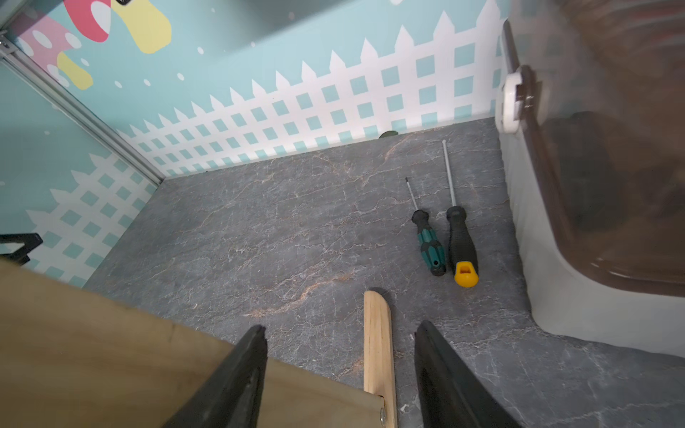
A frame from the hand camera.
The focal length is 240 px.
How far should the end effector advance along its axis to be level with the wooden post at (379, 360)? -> 9.5 centimetres
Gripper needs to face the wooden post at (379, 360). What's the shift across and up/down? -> right by 4.3 centimetres, down by 15.7 centimetres
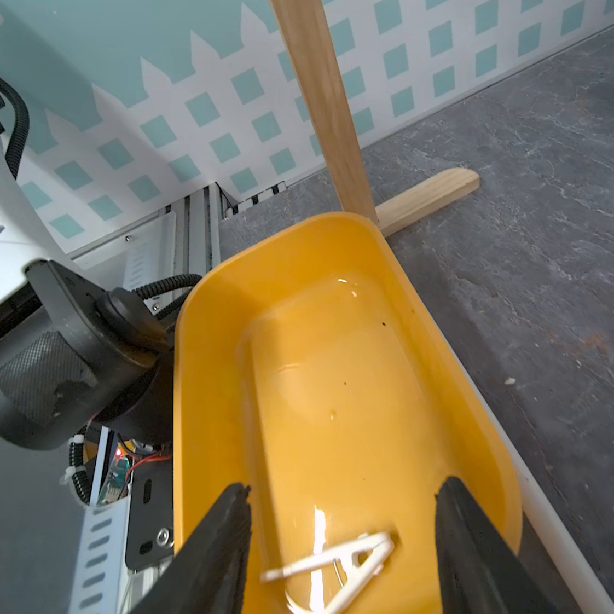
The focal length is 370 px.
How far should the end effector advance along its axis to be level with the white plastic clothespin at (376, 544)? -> 6.6 centimetres
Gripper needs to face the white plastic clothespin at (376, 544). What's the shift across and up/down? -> right by 2.1 centimetres, down by 11.7 centimetres
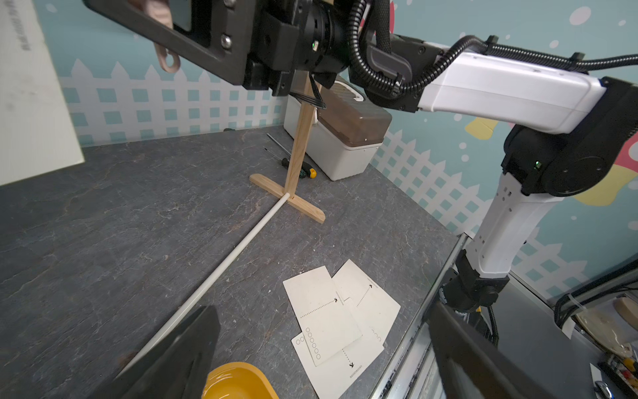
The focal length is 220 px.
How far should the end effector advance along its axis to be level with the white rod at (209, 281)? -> 20.3 centimetres
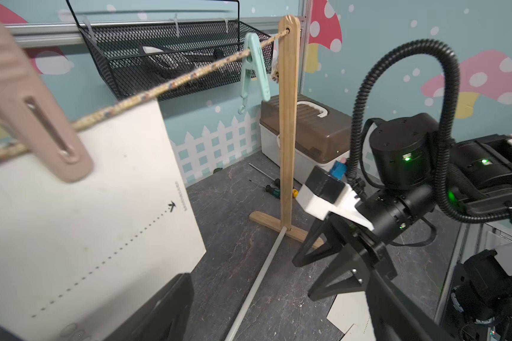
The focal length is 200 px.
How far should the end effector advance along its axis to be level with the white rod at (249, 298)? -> 19.9 centimetres
